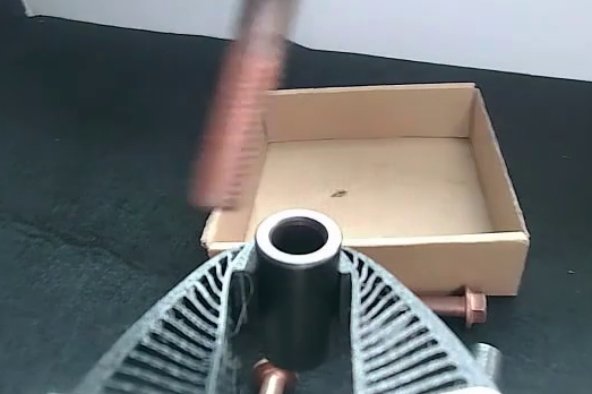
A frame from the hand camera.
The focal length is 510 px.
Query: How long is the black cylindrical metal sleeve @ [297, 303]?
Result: 4.2 cm
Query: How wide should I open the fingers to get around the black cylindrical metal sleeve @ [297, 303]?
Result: 2.0 cm
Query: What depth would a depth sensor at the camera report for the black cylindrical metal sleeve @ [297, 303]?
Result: 11.7 cm
